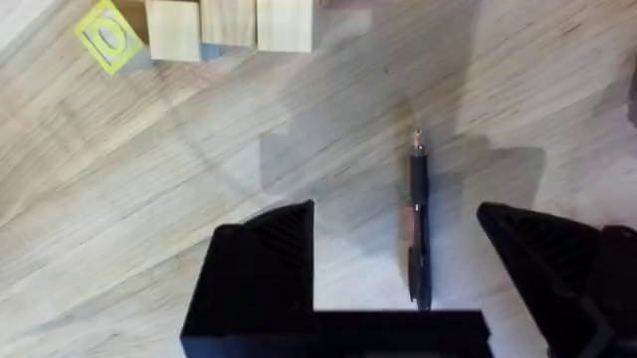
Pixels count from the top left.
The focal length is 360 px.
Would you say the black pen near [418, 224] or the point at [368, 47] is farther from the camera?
The black pen near [418, 224]

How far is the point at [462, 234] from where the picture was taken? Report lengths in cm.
25.6 cm

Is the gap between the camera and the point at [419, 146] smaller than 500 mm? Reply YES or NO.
YES

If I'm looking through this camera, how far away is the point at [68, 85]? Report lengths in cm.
24.6 cm

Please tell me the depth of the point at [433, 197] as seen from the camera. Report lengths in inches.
9.8 in

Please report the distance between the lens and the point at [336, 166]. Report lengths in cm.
24.7 cm

